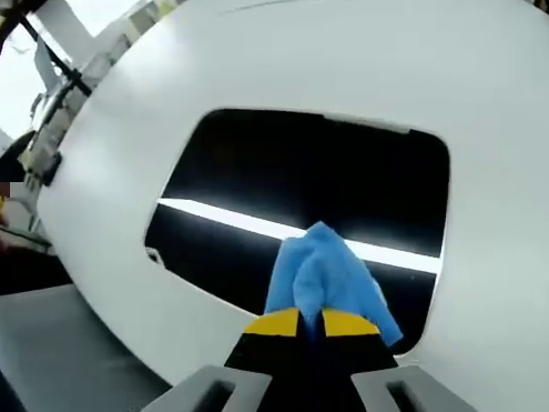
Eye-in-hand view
Point to a white table, then give the depth in m.
(397, 56), 0.190 m
Which is nearest the camera out of the surface at (254, 87) and the surface at (366, 309)?
The surface at (366, 309) is closest.
Say the depth of the blue cleaning cloth located at (322, 272).
Approximately 0.115 m.
